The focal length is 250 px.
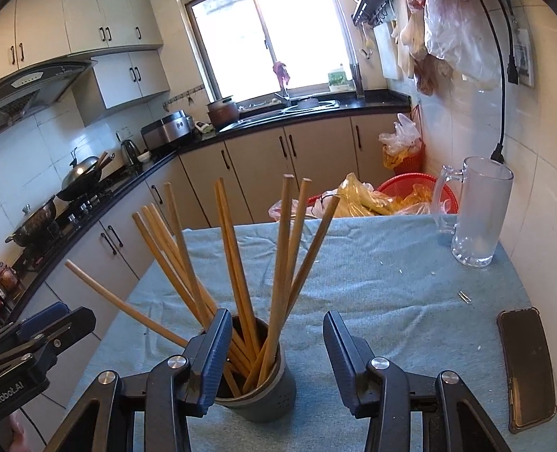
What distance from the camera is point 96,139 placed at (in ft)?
4.390

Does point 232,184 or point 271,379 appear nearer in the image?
point 271,379

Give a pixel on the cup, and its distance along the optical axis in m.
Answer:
(269, 395), 0.158 m

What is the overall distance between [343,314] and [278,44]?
1.938 m

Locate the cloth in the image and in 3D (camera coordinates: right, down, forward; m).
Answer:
(380, 263), at (0.156, 0.055, 0.347)

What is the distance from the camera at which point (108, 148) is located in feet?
4.776

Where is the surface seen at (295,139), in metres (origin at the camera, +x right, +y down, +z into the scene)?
(0.093, -0.483, 1.308)

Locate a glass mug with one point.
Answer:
(478, 211)

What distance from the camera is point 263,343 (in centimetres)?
19.2

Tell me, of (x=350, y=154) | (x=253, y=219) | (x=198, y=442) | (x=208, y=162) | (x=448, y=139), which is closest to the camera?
(x=198, y=442)

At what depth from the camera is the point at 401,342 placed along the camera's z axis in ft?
0.769

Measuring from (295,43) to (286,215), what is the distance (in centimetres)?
193.8

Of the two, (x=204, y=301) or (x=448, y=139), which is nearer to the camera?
(x=204, y=301)

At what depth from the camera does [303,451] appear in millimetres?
160

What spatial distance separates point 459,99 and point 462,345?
70.3cm

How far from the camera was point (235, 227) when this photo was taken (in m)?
0.530

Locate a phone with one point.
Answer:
[528,365]

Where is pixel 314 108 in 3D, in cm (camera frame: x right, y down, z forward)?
(20.9, -68.9, 129.7)

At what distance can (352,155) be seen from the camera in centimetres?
128.5

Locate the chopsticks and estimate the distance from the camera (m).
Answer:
(237, 263), 0.191 m

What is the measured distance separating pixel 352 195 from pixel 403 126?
0.516m

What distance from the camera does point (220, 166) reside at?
1496 mm
